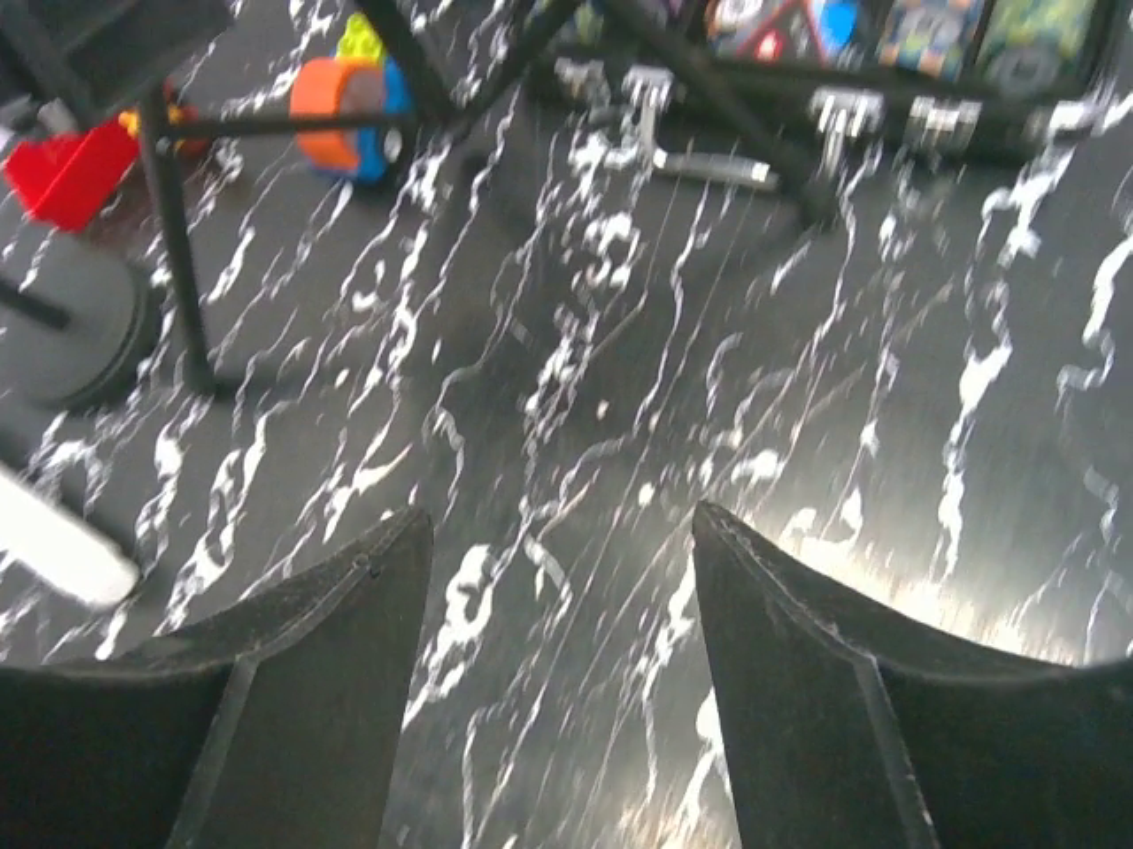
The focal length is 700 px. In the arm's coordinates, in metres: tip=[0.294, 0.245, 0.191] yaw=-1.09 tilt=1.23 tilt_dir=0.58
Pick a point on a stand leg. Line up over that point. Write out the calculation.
Stand leg: at (160, 158)
Where the gripper would land: (673, 608)
Gap right in the picture ≈ -0.202 m
Gap up in the picture ≈ 0.188 m
Picture right, in the arm's axes = (cos(yaw), sin(yaw)) = (cos(-1.09), sin(-1.09)) = (0.462, -0.887)
Picture up, in the arm's axes = (-sin(yaw), cos(yaw)) = (0.887, 0.462)
Move = gap right · picture right + gap up · picture up = -0.202 · (0.462, -0.887) + 0.188 · (0.887, 0.462) = (0.073, 0.266) m
Goal = tip + move = (0.294, 0.245) + (0.073, 0.266) = (0.367, 0.511) m
Length of the move = √(0.073² + 0.266²) = 0.276 m
Lined up before the move (within 0.02 m)? 0.276 ≥ 0.02, so no
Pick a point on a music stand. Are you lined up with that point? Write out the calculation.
Music stand: at (438, 114)
Where the gripper would land: (673, 608)
Gap right in the picture ≈ -0.109 m
Gap up in the picture ≈ 0.261 m
Picture right, in the arm's axes = (cos(yaw), sin(yaw)) = (cos(-1.09), sin(-1.09)) = (0.462, -0.887)
Picture up, in the arm's axes = (-sin(yaw), cos(yaw)) = (0.887, 0.462)
Move = gap right · picture right + gap up · picture up = -0.109 · (0.462, -0.887) + 0.261 · (0.887, 0.462) = (0.181, 0.217) m
Goal = tip + move = (0.294, 0.245) + (0.181, 0.217) = (0.475, 0.462) m
Length of the move = √(0.181² + 0.217²) = 0.283 m
Lined up (within 0.02 m)? 0.283 ≥ 0.02, so no
